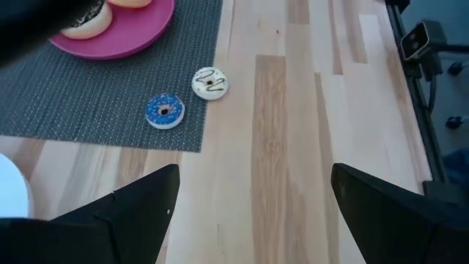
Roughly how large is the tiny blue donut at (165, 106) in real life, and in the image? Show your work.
Actual size: about 4.8 cm
Edge pixels: (146, 111), (184, 111)
Apparent size = 184 - 146 = 38 px
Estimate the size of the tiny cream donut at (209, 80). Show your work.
Actual size: about 4.9 cm
Edge pixels: (192, 83), (228, 83)
Apparent size = 228 - 192 = 36 px
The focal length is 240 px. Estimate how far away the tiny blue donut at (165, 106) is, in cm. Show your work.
Distance = focal length * actual size / apparent size = 240 * 4.8 / 38 = 30.3 cm
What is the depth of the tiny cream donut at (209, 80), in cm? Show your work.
Distance = focal length * actual size / apparent size = 240 * 4.9 / 36 = 32.7 cm
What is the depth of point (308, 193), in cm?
28.6
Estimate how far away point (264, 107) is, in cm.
33.0
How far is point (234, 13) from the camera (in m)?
0.40
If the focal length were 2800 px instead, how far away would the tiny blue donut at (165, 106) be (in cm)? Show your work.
Distance = focal length * actual size / apparent size = 2800 * 4.8 / 38 = 353.7 cm
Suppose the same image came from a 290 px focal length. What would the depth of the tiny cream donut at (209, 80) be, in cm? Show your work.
Distance = focal length * actual size / apparent size = 290 * 4.9 / 36 = 39.5 cm
